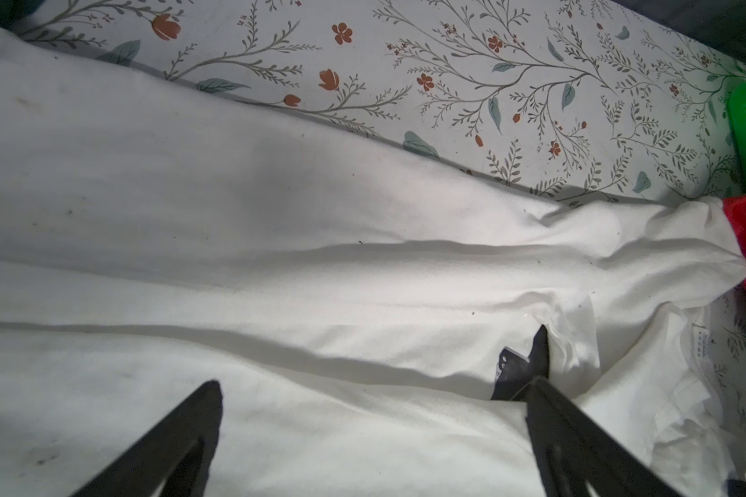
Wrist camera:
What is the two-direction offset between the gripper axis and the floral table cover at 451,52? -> right 71 mm, up 91 mm
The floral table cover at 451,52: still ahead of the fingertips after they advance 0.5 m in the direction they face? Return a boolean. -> false
